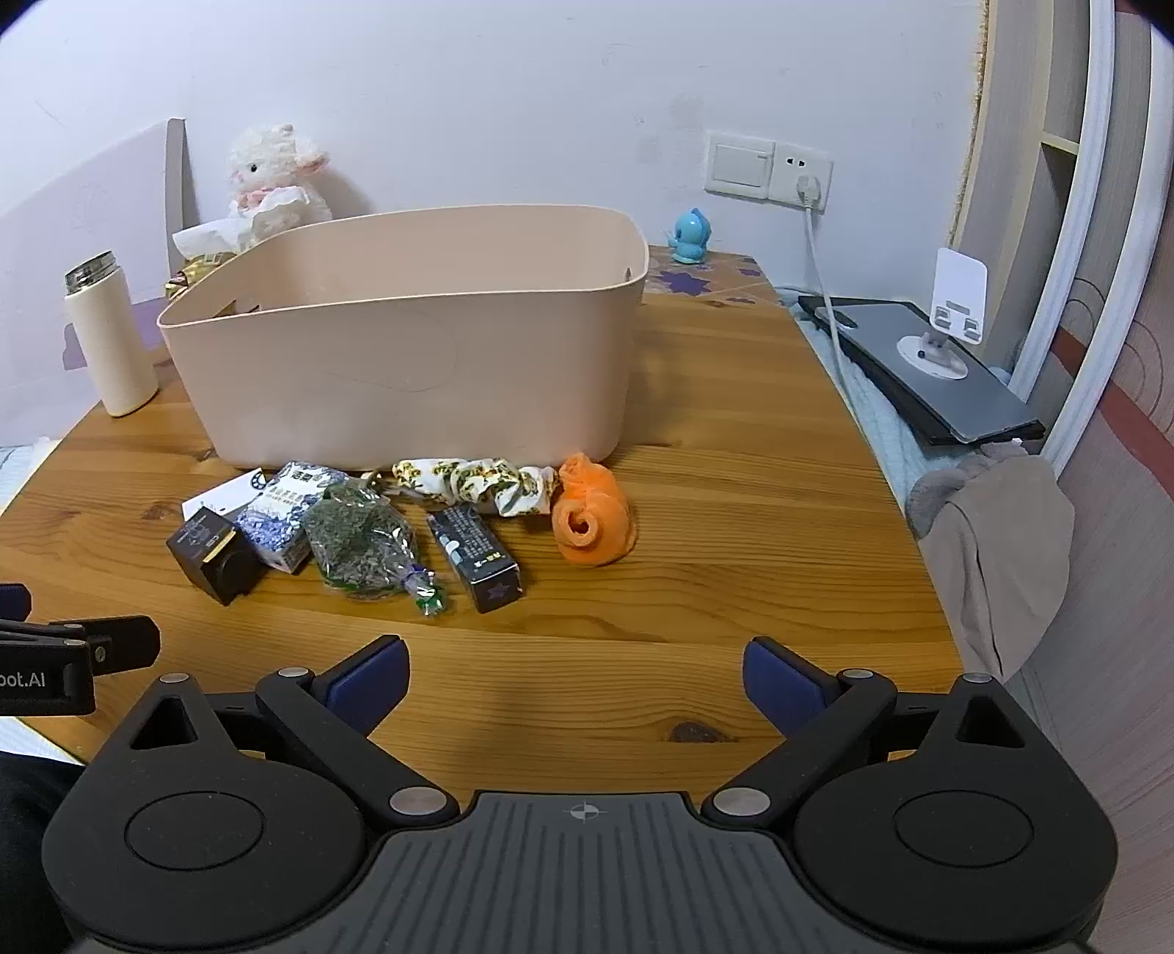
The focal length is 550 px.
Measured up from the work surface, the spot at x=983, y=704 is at 13.4 centimeters.
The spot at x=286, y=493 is 2.3 centimeters above the work surface.
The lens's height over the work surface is 20.5 centimeters.
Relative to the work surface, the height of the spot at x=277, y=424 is 4.6 centimeters.
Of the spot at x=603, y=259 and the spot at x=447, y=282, the spot at x=603, y=259 is higher.
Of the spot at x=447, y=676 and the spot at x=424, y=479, the spot at x=424, y=479 is higher.
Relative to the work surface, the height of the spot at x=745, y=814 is 14.2 centimeters.
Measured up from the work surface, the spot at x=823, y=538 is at 0.0 centimeters.
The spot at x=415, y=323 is 10.6 centimeters above the work surface.
